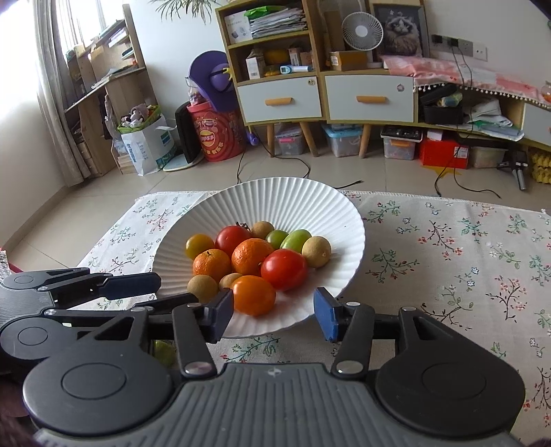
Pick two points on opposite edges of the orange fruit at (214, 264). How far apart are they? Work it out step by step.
Real span ≈ 3.5 cm
Edges: (194, 258), (231, 270)
Apparent span = sqrt((231 - 194)^2 + (270 - 258)^2) = 39 px
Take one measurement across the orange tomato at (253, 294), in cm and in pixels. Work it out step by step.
Real span ≈ 3.0 cm
Edges: (253, 275), (253, 316)
Apparent span = 316 - 275 = 41 px
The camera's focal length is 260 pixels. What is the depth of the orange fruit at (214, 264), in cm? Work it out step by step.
Depth = focal length * real span / apparent span = 260 * 3.5 / 39 = 23.3 cm
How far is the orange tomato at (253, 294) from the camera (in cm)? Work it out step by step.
Depth = focal length * real span / apparent span = 260 * 3.0 / 41 = 19.0 cm
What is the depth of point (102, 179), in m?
1.716
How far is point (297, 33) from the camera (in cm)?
76.2
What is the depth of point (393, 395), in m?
0.043
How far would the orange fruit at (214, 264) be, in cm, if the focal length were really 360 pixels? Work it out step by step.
Depth = focal length * real span / apparent span = 360 * 3.5 / 39 = 32.3 cm
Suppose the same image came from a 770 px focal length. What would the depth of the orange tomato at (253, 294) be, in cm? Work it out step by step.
Depth = focal length * real span / apparent span = 770 * 3.0 / 41 = 56.3 cm
